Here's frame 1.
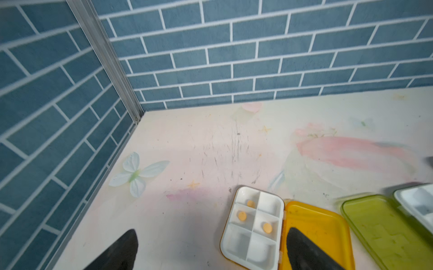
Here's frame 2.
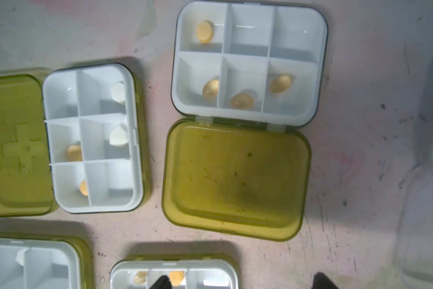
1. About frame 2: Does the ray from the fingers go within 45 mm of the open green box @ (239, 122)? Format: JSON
{"result": false}
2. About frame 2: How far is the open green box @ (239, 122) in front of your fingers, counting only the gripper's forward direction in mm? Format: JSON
{"result_mm": 72}
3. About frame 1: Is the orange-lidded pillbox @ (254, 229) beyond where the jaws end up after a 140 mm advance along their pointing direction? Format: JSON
{"result": false}
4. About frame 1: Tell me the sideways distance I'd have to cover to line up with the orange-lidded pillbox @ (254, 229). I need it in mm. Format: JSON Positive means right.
{"right_mm": 57}
